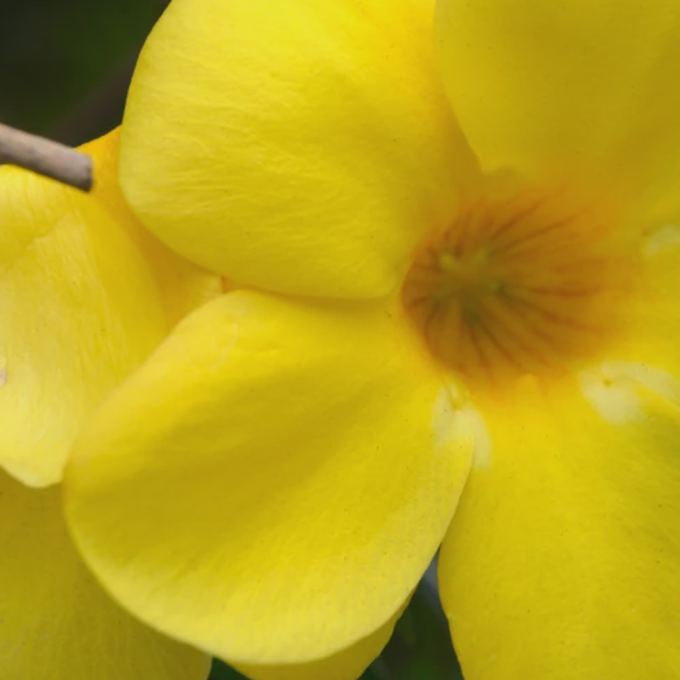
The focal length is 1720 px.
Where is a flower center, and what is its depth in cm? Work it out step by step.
Location: (517, 285)
Edge pixels: (413, 321), (623, 248)
Size in pixels = sqrt((623 - 413)**2 + (321 - 248)**2) = 222 px
Actual size ~ 2.5 cm
Depth = focal length * actual size / size in pixels = 1720 * 2.5 / 222 = 19.4 cm
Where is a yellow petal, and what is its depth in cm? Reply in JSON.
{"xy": [618, 603], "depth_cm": 16.3}
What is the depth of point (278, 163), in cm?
15.9
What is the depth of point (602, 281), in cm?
18.9
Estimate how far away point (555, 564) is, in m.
0.164
